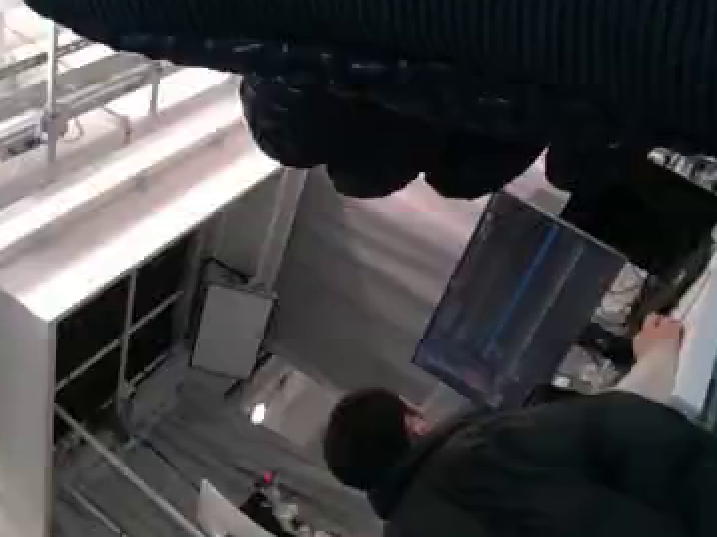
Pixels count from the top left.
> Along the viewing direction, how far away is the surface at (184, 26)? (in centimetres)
7.8
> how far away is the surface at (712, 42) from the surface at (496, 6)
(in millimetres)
17
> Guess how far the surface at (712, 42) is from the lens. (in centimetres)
5.9
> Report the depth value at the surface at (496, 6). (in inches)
2.5
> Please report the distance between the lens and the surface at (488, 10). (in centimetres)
6.5
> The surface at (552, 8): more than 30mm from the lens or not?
yep
